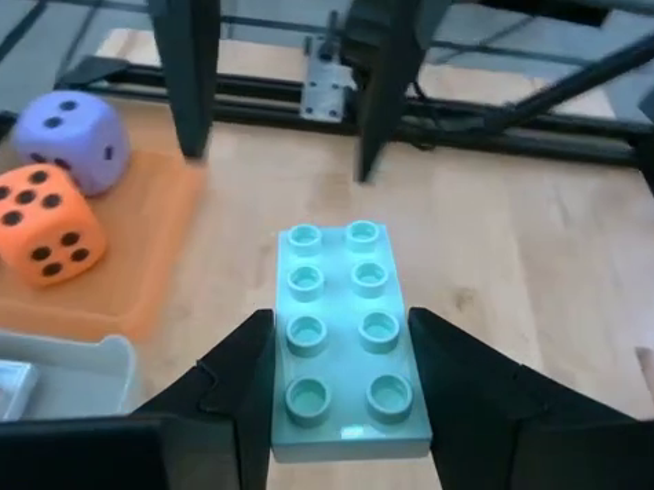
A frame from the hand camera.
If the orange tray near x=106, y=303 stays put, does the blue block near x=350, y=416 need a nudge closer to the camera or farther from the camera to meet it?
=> farther
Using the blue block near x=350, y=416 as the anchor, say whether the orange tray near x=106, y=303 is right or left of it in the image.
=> left
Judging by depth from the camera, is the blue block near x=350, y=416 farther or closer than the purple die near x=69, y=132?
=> closer
